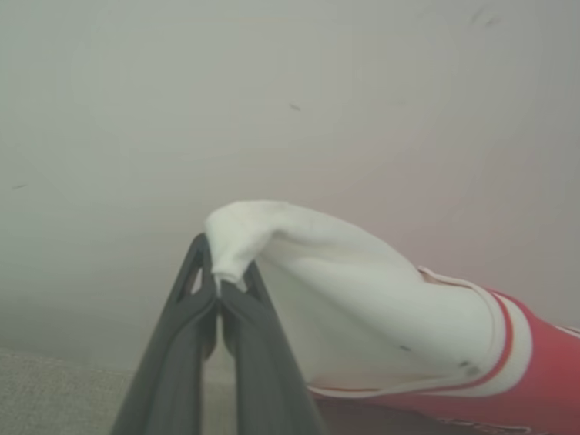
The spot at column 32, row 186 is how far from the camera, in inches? approximately 11.9 inches
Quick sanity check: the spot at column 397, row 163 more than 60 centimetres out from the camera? nope
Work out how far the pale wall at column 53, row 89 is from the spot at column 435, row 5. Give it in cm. approximately 29.1 centimetres
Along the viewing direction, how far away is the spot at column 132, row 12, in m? approximately 0.257 metres
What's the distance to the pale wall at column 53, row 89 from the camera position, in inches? approximately 10.7 inches
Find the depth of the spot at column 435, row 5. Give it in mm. approximately 281 millimetres
